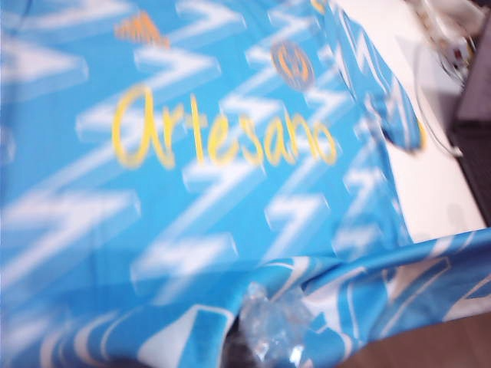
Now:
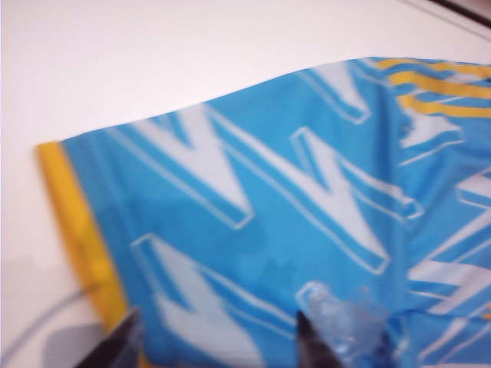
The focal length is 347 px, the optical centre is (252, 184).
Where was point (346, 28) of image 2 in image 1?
out of view
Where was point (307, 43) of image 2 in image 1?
out of view
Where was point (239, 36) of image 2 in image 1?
out of view
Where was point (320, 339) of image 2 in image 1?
on the gripper
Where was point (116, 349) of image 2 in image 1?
on the gripper
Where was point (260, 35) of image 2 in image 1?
out of view
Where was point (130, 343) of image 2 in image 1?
on the gripper
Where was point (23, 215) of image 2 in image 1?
out of view
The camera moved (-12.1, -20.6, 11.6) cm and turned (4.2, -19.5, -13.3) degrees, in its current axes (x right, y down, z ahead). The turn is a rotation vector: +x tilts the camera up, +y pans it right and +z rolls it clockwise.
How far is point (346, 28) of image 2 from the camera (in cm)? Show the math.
In image 1: out of view, so can't triangulate
Depth by eye ≈ 27.5 cm
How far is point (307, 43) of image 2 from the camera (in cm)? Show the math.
In image 1: out of view, so can't triangulate
Depth by eye ≈ 25.6 cm
